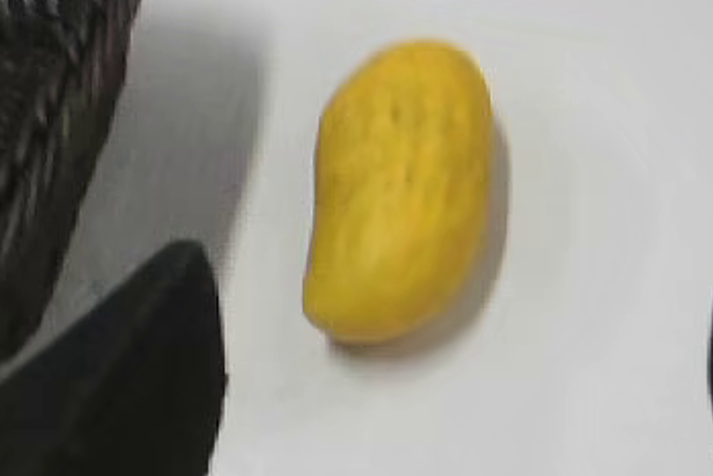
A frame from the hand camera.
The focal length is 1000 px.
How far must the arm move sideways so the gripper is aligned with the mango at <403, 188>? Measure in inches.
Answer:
left 0.8 inches
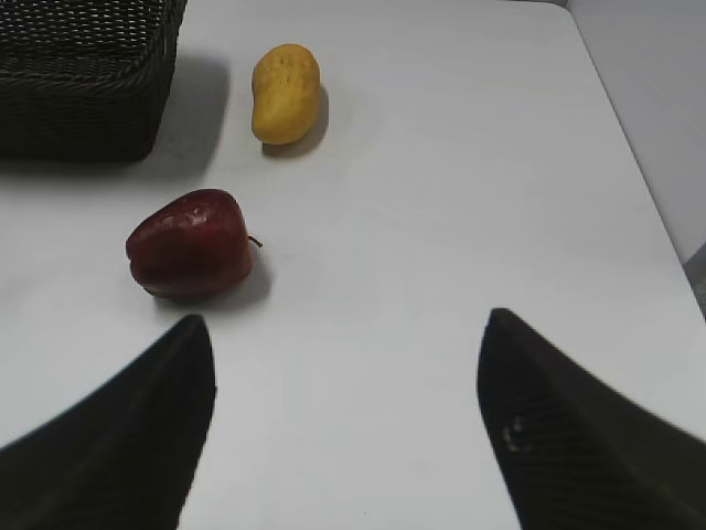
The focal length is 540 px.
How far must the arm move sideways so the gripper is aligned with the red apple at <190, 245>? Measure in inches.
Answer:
left 3.8 inches
